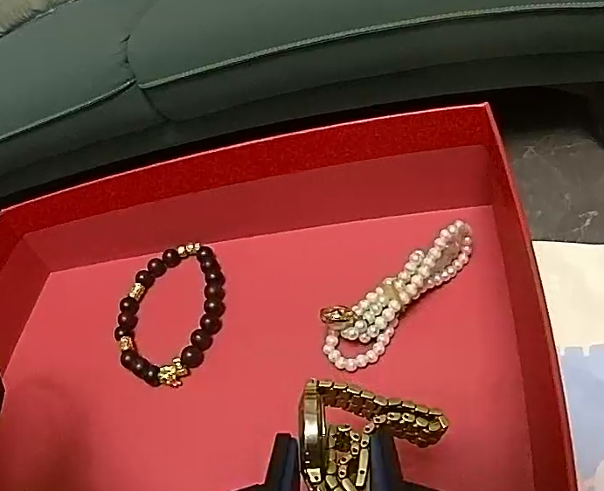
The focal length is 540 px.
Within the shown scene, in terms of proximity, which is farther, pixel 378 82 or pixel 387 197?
pixel 378 82

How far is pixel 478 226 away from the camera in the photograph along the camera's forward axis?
20.7 centimetres

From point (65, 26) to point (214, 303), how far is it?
869mm

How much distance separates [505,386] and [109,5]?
3.075 feet

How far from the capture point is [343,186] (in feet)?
0.72

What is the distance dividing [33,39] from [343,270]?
953 mm

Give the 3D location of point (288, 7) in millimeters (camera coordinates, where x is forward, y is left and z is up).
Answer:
(639, 21, 304)

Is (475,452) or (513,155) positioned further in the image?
(513,155)

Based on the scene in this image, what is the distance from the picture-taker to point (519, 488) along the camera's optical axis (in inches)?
5.18

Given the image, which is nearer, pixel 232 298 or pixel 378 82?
pixel 232 298

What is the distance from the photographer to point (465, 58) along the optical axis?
633 millimetres

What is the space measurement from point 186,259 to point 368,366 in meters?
0.11

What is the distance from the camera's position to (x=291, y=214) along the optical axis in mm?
233

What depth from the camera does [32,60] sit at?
0.82 metres

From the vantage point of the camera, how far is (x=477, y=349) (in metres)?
0.17

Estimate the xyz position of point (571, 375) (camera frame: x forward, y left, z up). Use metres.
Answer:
(0.150, -0.084, -0.039)

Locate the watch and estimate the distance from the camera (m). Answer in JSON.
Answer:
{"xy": [342, 438], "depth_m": 0.124}

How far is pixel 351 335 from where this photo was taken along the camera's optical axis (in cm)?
18.1
